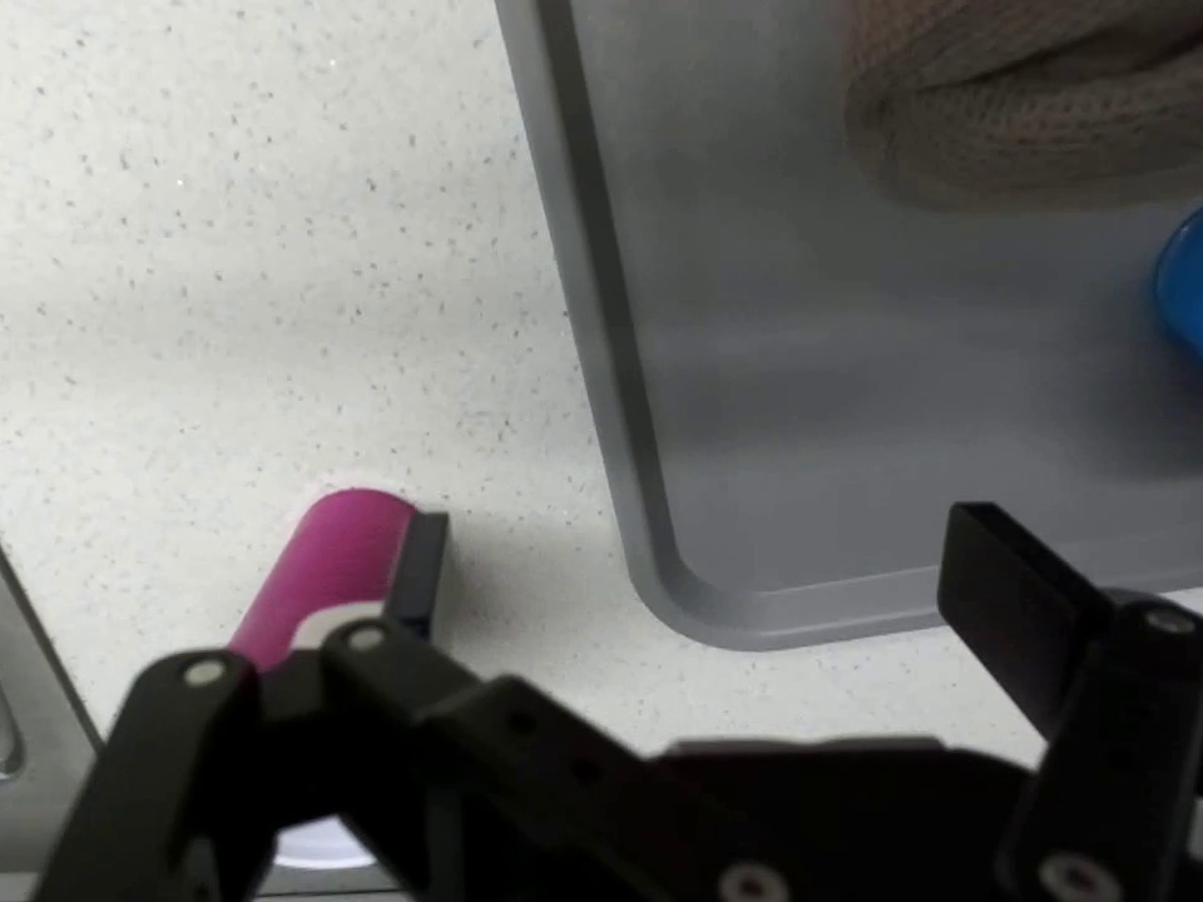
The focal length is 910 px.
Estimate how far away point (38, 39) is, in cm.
28.1
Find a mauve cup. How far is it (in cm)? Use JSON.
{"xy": [325, 586], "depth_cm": 31.4}
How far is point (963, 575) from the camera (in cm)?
15.2
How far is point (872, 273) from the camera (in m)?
0.316
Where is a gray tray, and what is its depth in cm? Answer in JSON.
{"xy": [871, 361], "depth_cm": 33.4}
